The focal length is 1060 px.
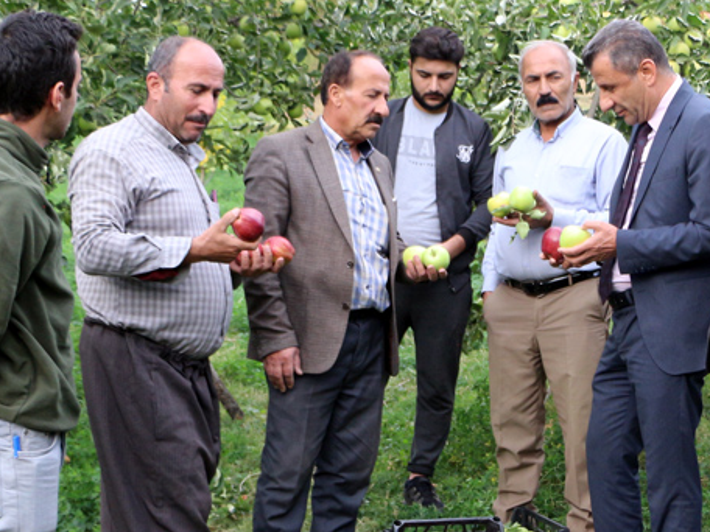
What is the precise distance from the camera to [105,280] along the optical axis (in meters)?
3.48

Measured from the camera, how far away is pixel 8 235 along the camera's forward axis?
2712mm

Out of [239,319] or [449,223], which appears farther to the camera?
[239,319]

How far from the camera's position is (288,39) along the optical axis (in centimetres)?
568

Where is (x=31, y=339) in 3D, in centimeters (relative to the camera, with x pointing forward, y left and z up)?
(284, 83, -19)

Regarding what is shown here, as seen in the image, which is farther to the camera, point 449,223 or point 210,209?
point 449,223

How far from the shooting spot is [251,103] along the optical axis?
219 inches

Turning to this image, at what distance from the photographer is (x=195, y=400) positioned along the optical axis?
141 inches

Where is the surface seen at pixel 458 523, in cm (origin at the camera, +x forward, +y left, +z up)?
(396, -39, -96)

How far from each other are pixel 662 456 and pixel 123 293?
74.1 inches

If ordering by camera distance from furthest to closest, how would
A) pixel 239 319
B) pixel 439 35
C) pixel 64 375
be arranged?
pixel 239 319, pixel 439 35, pixel 64 375

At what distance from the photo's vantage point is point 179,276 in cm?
347

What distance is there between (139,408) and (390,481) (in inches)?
89.5

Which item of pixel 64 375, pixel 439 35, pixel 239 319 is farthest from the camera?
pixel 239 319

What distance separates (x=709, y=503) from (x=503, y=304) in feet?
4.51

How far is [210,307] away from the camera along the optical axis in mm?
3564

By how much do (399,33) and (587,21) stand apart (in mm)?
1203

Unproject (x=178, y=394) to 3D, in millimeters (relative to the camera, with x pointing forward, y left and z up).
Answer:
(3532, 569, -416)

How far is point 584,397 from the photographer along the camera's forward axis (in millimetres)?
4310

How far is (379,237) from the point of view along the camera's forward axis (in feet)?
14.0

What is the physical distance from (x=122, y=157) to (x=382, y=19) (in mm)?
2620

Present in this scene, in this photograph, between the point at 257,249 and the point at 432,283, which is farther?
the point at 432,283

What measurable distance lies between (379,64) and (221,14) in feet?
5.54
